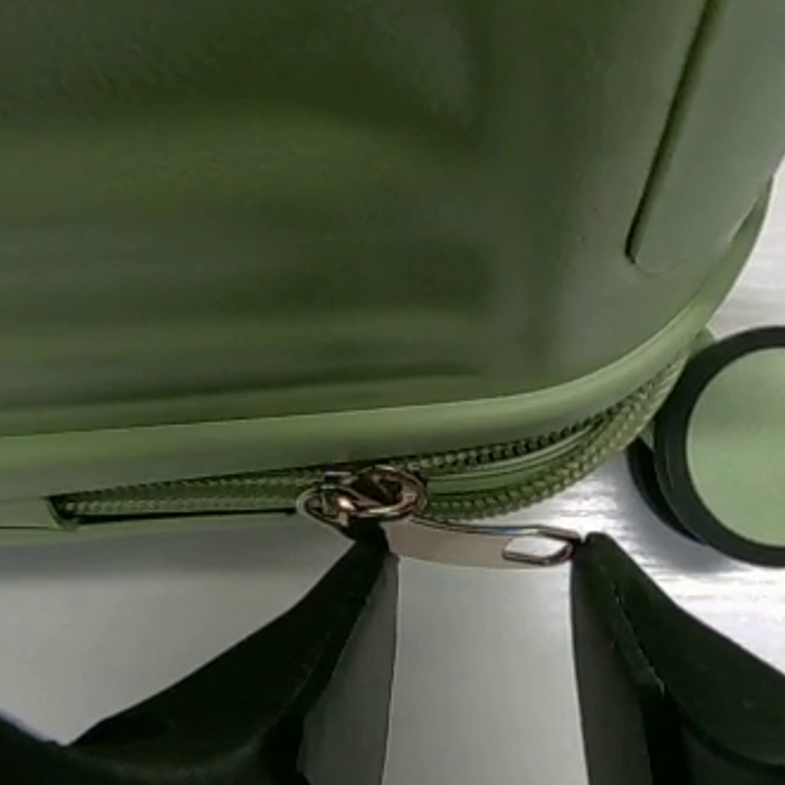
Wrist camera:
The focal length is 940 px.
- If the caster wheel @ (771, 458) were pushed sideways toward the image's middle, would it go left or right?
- Left.
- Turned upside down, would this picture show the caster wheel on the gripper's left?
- Yes.
